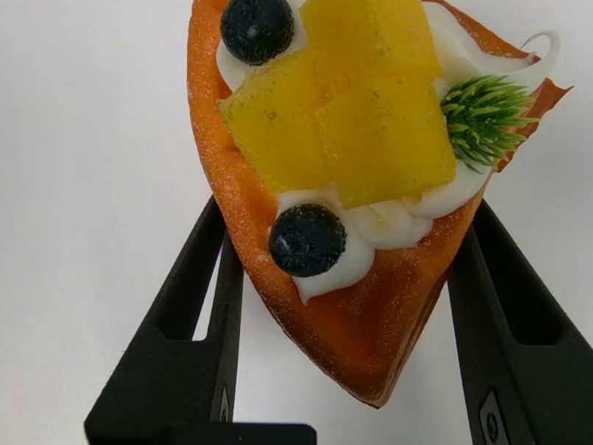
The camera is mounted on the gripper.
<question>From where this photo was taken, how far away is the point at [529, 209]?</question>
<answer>20.0 cm</answer>
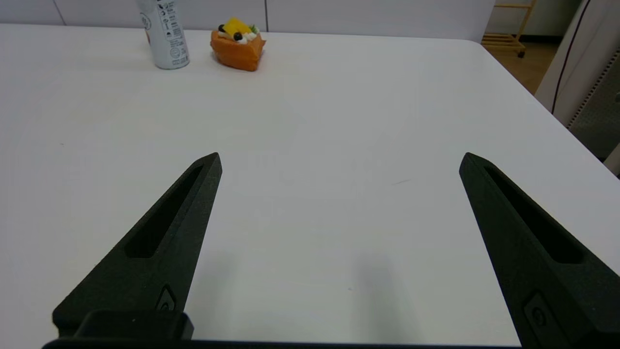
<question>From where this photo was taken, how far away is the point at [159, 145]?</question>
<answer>30.4 cm</answer>
